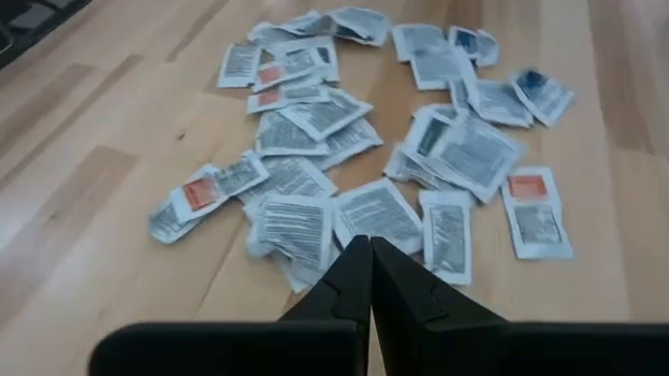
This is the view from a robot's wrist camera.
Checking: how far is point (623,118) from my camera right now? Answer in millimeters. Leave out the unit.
256

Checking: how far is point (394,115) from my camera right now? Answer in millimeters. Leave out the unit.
263

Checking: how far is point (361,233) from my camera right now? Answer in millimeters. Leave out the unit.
204

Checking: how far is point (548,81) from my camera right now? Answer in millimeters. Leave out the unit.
280

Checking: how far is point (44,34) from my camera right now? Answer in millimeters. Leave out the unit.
336

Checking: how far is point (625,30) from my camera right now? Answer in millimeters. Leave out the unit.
319

